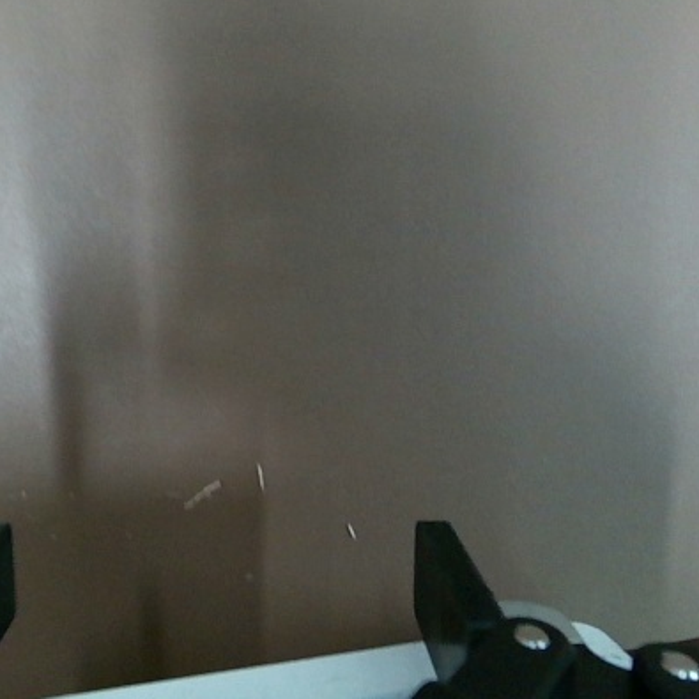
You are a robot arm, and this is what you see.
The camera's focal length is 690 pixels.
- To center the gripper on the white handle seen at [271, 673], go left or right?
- right
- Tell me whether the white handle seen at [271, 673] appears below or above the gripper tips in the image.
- below
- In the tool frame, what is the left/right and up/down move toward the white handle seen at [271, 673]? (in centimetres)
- right by 1.4 centimetres, then down by 4.7 centimetres
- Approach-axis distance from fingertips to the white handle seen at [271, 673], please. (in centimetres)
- 1.9 centimetres
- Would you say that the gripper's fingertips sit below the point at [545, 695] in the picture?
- no
